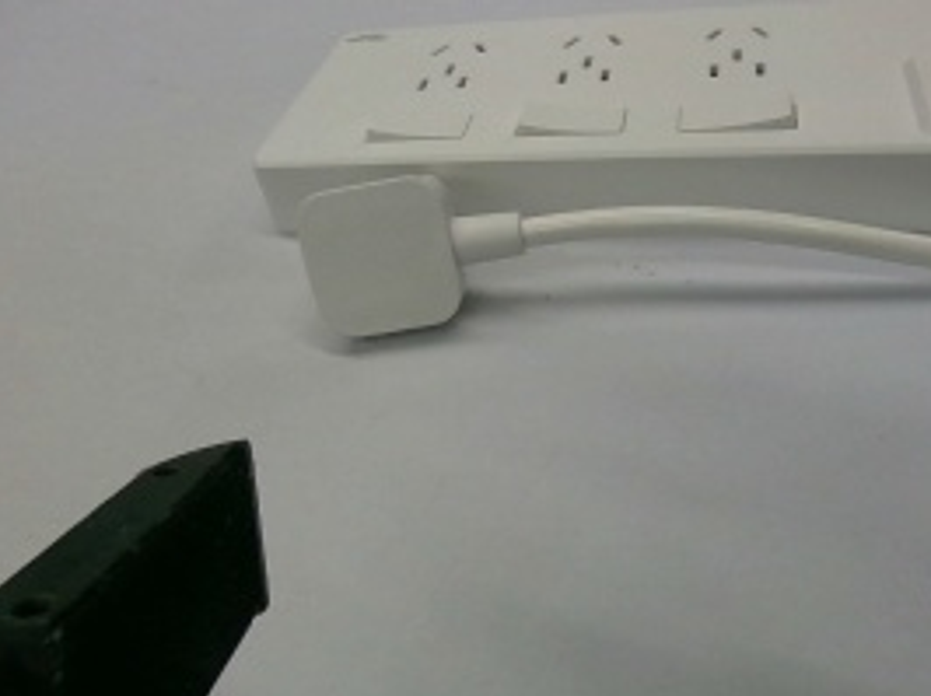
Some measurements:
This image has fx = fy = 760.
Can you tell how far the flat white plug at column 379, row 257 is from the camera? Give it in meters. 0.182 m
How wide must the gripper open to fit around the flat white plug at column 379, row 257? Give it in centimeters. 3.6 cm
